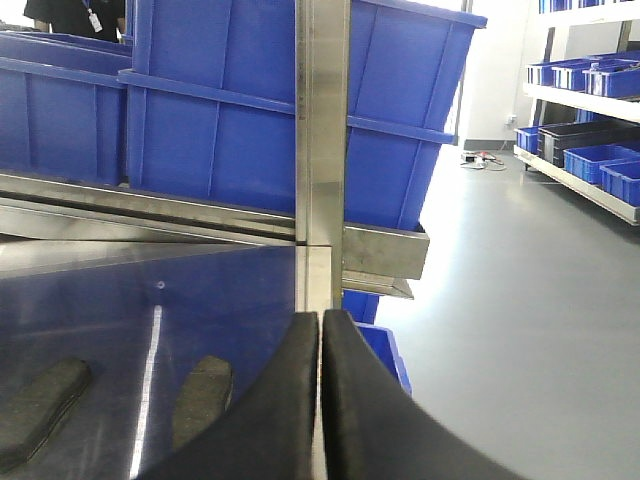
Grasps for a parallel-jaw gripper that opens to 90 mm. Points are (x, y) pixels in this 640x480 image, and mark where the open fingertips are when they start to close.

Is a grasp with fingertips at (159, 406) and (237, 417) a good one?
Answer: Yes

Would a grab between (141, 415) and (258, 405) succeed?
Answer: Yes

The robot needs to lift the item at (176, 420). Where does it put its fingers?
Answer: [[165, 401], [240, 406]]

